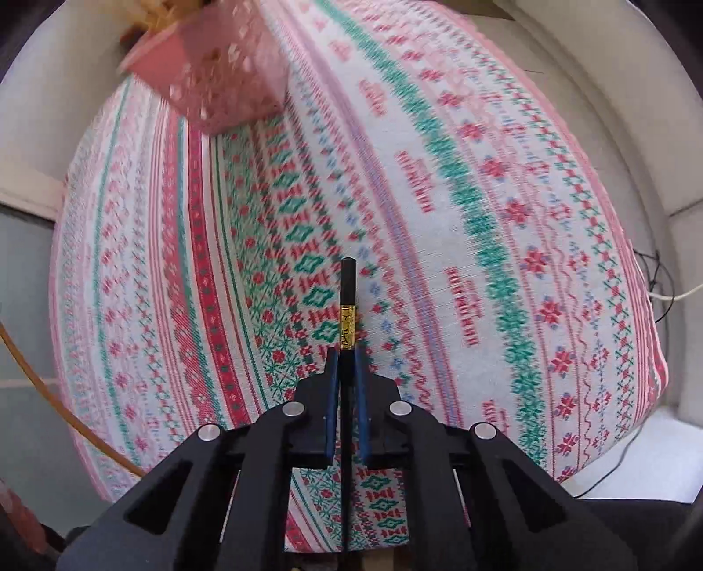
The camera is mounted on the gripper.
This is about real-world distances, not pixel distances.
pixel (535, 419) / pixel (367, 390) distance ... 11cm
pixel (310, 200) / pixel (360, 228) distance ... 4cm
pixel (141, 290) / pixel (365, 229) distance ... 18cm
